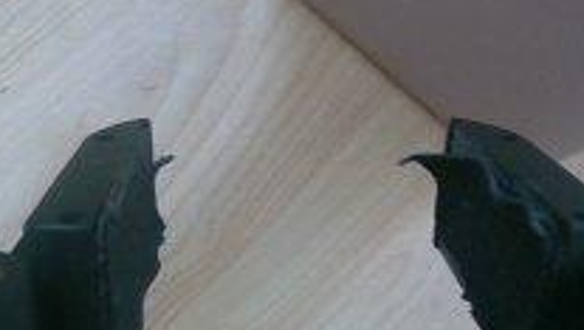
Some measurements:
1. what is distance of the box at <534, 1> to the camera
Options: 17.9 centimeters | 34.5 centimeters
17.9 centimeters
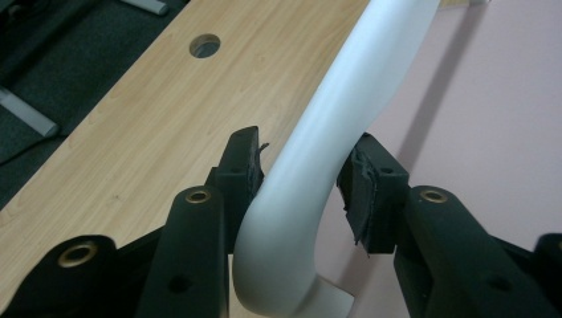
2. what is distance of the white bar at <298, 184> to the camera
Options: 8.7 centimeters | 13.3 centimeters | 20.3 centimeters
8.7 centimeters
